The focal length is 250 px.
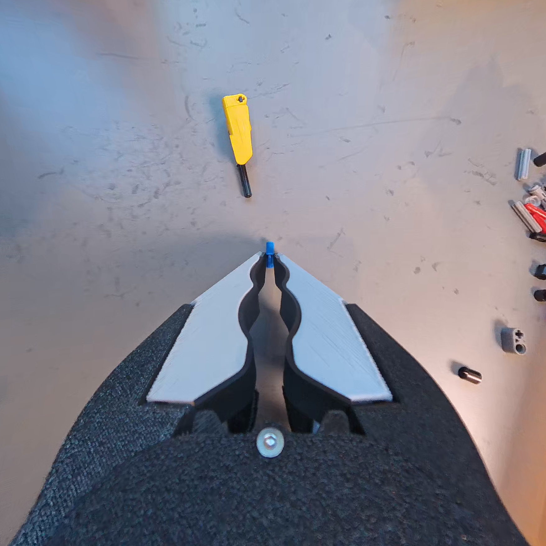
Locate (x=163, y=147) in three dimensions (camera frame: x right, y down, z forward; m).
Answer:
(-0.072, -0.082, 0.168)

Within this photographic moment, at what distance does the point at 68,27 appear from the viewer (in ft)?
0.600

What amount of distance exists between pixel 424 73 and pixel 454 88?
0.024 m

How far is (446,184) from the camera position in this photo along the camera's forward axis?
17.2 cm

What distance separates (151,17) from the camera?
0.188 meters

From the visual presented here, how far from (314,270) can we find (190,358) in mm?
101

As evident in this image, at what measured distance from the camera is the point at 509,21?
0.663 feet

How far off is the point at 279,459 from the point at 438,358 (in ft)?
0.459

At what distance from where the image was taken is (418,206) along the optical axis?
16.8cm

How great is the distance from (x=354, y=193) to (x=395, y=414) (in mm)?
141

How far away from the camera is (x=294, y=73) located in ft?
0.604

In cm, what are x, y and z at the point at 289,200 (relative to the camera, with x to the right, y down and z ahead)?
(1.1, -4.6, 16.5)

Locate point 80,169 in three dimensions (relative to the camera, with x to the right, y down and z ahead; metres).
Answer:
(-0.122, -0.065, 0.162)

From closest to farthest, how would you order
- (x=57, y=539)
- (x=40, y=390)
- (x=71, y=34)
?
(x=57, y=539), (x=40, y=390), (x=71, y=34)

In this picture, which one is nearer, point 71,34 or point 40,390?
point 40,390

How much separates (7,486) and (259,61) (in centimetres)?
29.6

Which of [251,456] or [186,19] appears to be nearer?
[251,456]

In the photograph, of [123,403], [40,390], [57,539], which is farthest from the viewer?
[40,390]

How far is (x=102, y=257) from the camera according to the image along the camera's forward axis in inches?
5.98

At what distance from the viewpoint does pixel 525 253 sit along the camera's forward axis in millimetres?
164

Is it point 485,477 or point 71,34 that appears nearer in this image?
point 485,477

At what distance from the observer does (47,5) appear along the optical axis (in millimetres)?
186

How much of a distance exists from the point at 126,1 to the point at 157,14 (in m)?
0.025
